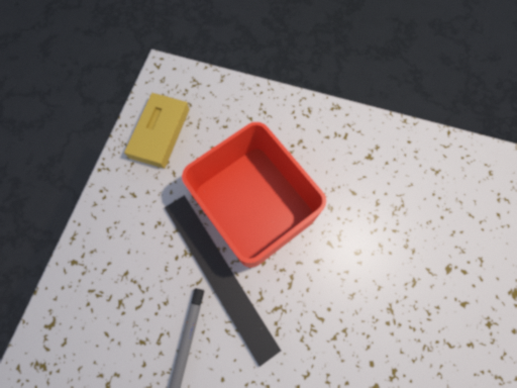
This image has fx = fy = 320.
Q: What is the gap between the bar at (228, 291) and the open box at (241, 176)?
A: 0.007 metres
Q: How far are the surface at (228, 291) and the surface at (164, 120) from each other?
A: 0.191 metres
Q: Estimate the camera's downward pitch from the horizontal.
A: 73 deg
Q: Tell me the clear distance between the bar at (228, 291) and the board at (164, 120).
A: 0.038 metres
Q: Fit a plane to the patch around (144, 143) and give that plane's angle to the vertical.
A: 90 deg
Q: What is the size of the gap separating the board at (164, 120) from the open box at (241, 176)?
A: 0.041 metres
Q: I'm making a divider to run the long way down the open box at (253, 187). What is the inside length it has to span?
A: 0.099 metres
